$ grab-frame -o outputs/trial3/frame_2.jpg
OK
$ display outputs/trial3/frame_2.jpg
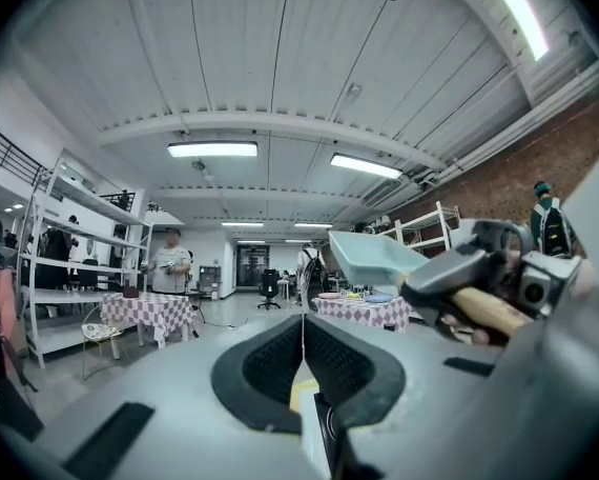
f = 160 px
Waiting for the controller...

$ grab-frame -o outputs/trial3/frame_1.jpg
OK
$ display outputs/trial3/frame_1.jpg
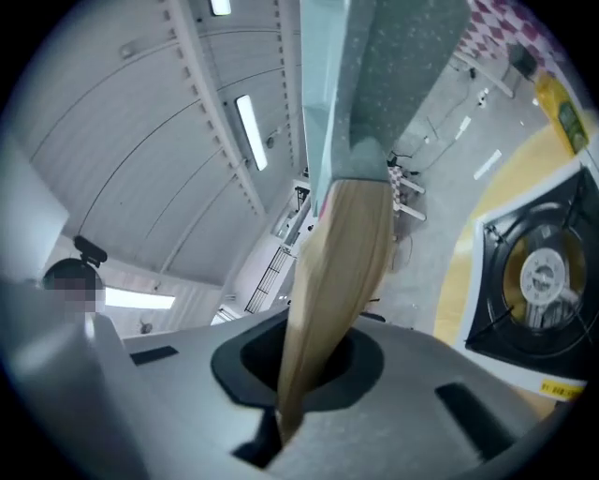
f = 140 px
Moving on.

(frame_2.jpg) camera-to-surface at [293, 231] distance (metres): 5.26
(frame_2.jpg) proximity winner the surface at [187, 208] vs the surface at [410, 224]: surface at [410, 224]
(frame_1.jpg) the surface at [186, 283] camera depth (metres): 1.80
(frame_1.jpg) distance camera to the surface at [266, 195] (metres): 3.43
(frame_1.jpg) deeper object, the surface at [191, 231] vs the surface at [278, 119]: surface at [278, 119]
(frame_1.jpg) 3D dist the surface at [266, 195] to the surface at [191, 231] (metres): 2.04
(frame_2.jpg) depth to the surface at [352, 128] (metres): 1.77
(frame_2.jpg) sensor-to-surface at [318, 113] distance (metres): 1.60
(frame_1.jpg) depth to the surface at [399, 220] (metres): 2.27
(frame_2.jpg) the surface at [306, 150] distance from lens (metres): 2.26
